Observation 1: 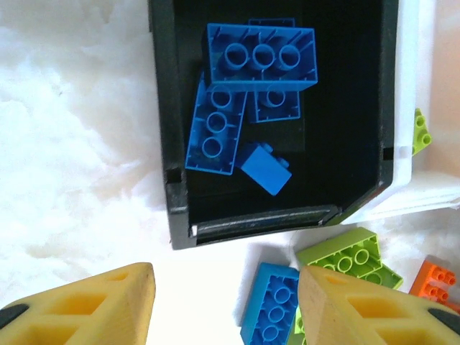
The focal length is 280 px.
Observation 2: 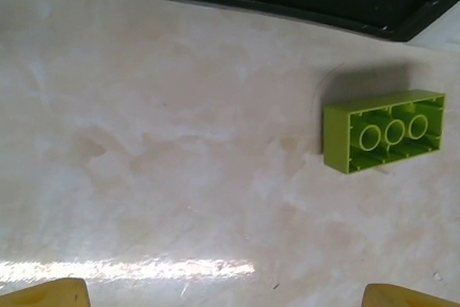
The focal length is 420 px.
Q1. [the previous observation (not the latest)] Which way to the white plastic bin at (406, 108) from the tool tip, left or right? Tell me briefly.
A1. Easy: right.

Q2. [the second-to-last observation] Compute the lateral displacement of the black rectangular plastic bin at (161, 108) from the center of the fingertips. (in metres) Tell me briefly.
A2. Around 0.028 m left.

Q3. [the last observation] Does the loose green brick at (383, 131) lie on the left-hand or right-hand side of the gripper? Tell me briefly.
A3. Hmm, right.

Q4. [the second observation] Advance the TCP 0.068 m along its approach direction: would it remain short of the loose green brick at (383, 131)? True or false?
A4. True

